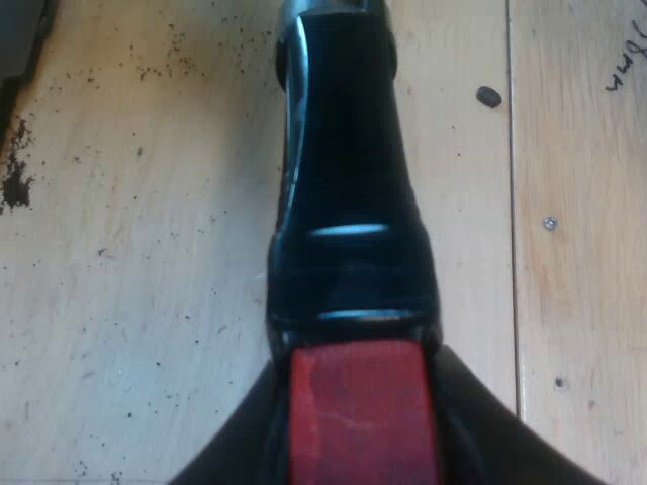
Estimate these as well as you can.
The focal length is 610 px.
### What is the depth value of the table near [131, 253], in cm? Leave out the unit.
27.5

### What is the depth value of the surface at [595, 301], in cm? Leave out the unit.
26.7

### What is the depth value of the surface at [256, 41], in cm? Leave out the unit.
31.8

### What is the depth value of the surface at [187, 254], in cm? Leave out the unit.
27.5

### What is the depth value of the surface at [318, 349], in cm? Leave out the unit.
9.6

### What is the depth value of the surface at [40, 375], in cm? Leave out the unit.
25.5

